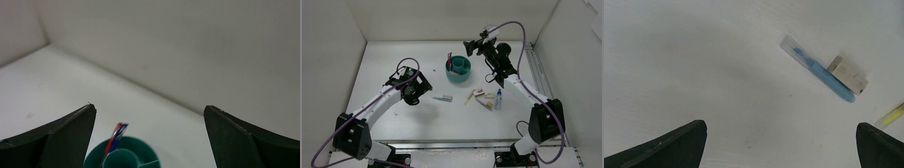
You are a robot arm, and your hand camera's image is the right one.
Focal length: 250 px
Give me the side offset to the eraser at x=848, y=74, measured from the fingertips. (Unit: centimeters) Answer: That's 7.0 cm to the right.
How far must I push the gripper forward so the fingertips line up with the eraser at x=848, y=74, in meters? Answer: 0.109 m.
